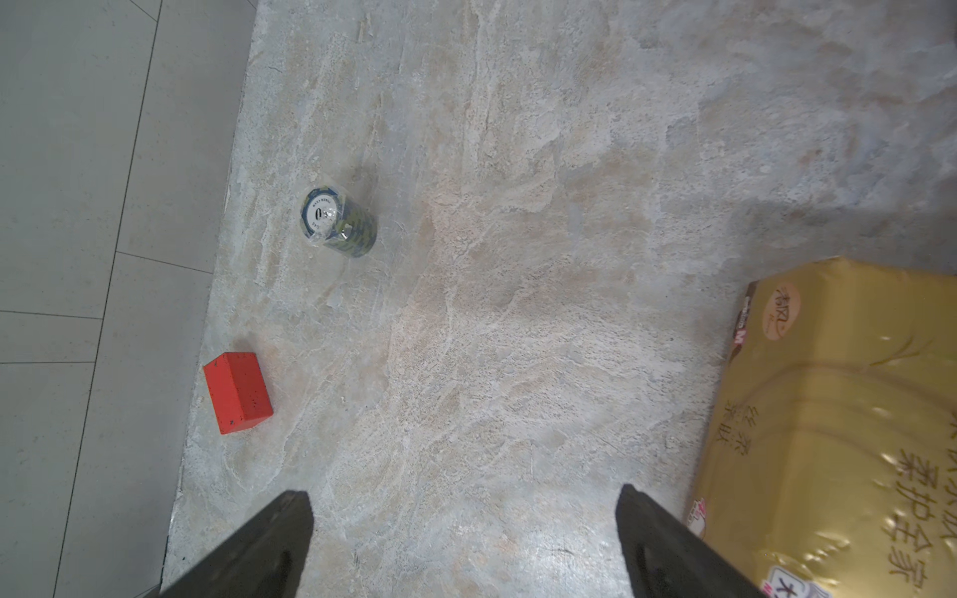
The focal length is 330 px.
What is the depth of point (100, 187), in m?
0.289
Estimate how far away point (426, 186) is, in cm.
26.7
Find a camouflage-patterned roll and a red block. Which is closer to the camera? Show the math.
Camouflage-patterned roll: pixel (340, 225), depth: about 23.4 cm
Red block: pixel (234, 376), depth: about 27.4 cm
Comparison: 23.4 < 27.4
Answer: camouflage-patterned roll
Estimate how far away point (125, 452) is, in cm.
31.6
